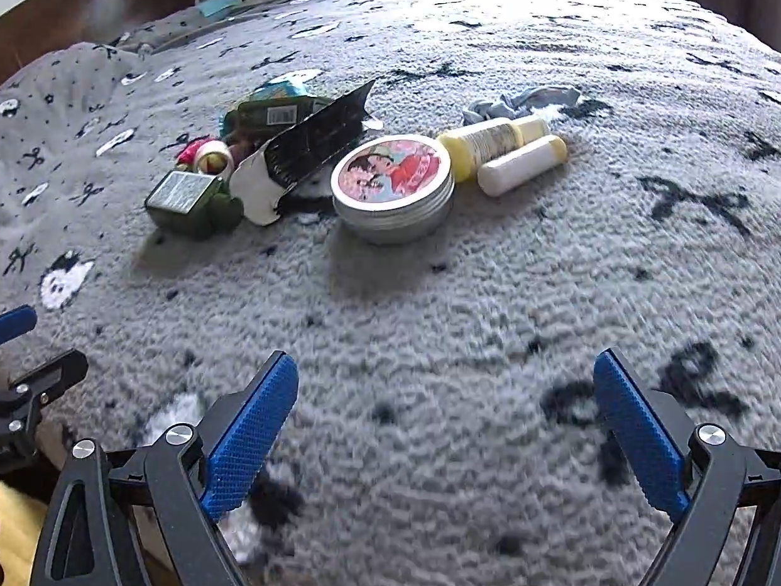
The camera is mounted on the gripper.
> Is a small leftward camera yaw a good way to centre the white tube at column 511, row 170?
no
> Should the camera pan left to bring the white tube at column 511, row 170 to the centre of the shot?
no
